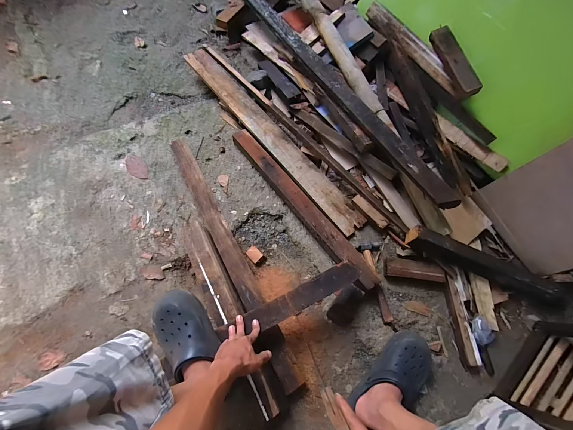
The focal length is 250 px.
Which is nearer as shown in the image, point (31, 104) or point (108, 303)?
point (108, 303)

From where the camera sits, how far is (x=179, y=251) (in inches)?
32.81

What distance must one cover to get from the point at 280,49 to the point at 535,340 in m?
1.398

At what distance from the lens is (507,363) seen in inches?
28.80

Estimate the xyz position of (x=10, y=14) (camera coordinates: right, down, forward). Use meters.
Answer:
(-1.435, -1.043, 1.324)

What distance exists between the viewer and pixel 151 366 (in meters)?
0.381

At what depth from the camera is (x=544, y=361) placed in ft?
2.351

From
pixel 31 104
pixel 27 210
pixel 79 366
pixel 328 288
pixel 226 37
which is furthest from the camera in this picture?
pixel 226 37

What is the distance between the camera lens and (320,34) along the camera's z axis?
3.417 feet

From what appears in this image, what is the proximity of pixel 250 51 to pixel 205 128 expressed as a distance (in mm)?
519

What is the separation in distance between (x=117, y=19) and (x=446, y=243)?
186.2 cm

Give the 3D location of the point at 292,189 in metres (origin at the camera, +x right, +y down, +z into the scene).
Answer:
(0.020, -0.090, 0.881)

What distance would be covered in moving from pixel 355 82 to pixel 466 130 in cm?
42.9

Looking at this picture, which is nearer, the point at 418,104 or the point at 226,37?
the point at 418,104

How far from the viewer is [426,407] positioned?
27.00 inches

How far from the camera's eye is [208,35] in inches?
50.99

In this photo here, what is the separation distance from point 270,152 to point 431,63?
665 millimetres

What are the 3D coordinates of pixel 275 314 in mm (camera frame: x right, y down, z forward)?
(-29, 252, 642)

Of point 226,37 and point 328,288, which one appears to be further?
point 226,37

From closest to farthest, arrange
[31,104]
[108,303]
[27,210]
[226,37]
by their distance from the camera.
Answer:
[108,303] → [27,210] → [31,104] → [226,37]

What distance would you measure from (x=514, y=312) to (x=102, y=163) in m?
1.489

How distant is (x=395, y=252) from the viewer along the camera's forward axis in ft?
2.792

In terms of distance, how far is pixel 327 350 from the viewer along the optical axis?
0.737 m
